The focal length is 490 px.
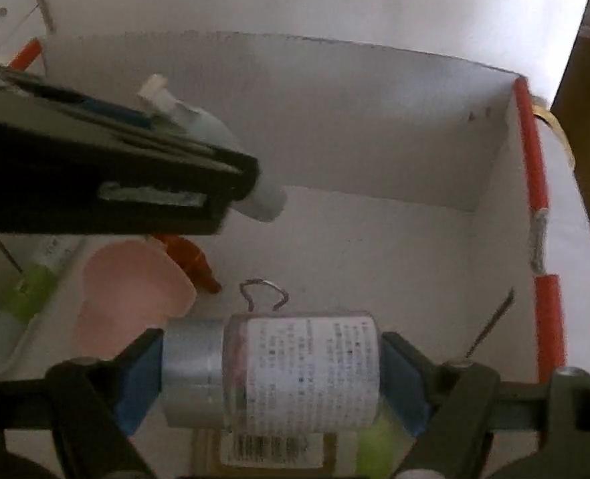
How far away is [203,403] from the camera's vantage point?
0.396 ft

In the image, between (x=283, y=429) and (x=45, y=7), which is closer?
(x=283, y=429)

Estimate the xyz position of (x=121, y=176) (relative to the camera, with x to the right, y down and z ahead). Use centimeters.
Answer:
(-3.7, -1.3, 10.1)

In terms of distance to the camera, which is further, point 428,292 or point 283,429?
point 428,292

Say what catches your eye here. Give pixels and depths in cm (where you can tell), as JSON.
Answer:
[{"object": "binder clip", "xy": [262, 292], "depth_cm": 27.5}, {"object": "green-capped tube", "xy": [31, 296], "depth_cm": 25.7}, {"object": "orange-red keychain", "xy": [187, 259], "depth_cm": 26.1}, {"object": "small clear bottle", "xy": [285, 380]}, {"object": "pink dish", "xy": [132, 292], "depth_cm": 25.5}, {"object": "box", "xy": [352, 101], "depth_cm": 25.7}]

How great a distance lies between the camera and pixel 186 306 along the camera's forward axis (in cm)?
24.7

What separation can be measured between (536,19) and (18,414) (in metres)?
1.15

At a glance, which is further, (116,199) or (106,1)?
(106,1)

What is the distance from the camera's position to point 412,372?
0.352 feet

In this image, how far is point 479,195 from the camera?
28.9 cm

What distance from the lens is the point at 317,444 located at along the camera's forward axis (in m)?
0.18

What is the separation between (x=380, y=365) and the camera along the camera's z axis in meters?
0.12

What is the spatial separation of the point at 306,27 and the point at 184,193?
104.8cm

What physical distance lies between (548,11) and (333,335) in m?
1.07

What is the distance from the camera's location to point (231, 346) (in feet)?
0.42

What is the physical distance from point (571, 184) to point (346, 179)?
0.17 metres

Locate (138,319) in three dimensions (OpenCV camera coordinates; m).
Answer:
(-0.081, 0.042, 0.247)

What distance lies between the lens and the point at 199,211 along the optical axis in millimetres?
126
